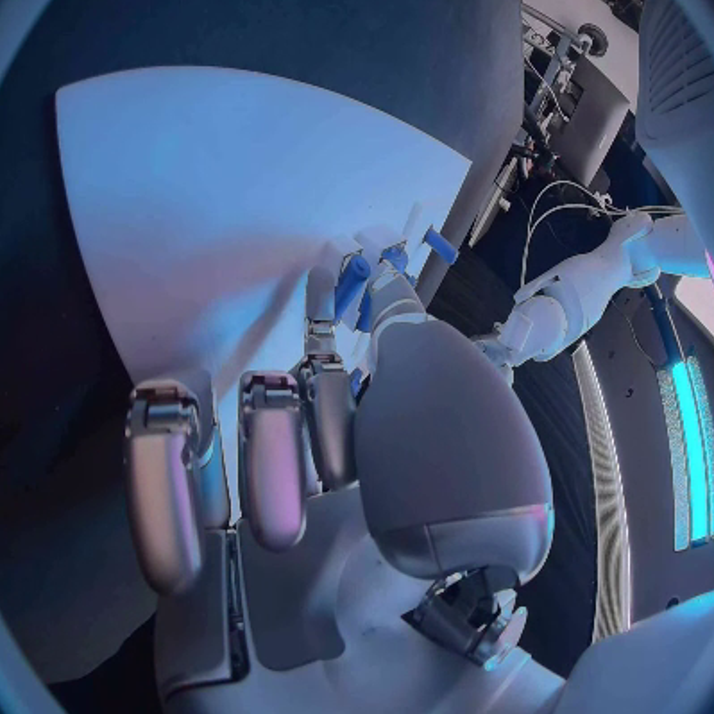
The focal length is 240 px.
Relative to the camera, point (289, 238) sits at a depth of 10cm.
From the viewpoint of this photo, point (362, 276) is 13cm away.
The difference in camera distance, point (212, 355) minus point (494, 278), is -213cm.
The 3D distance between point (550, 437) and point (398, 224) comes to 196cm.
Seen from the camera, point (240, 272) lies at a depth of 9cm.
